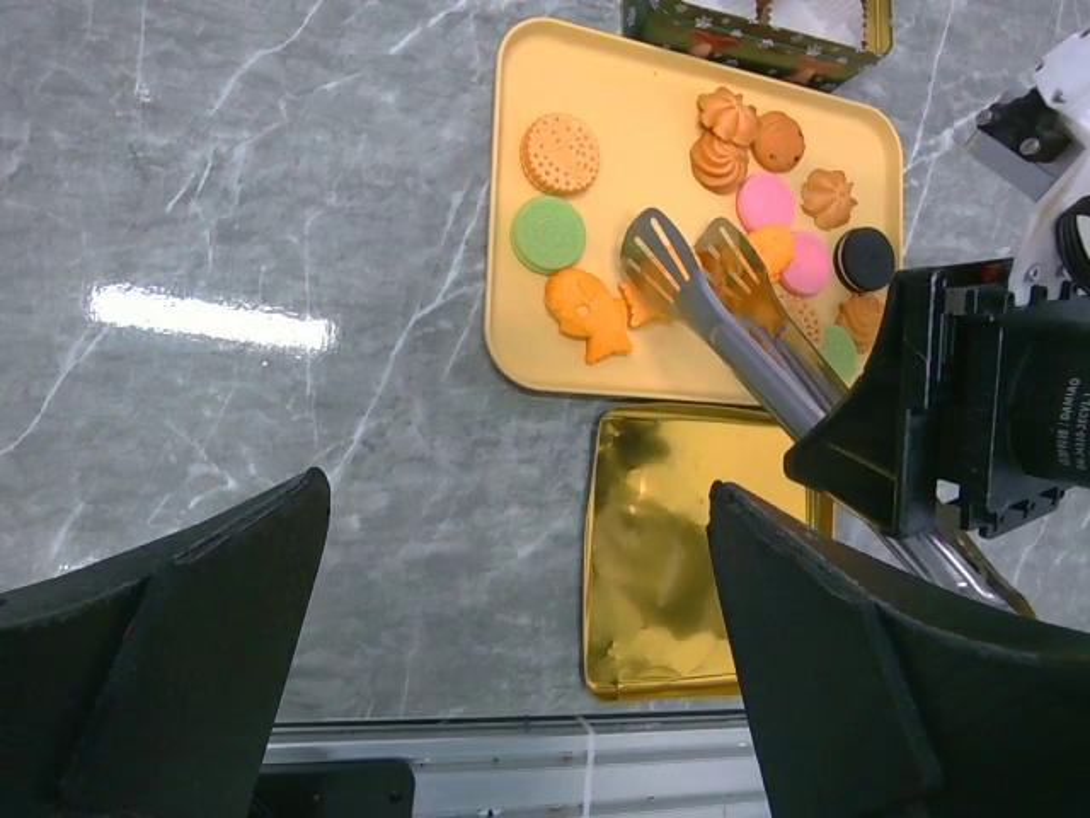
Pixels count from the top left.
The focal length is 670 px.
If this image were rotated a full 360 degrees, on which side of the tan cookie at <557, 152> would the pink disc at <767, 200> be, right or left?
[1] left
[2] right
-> 2
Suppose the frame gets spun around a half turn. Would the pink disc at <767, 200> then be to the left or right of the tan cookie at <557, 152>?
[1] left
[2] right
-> 1
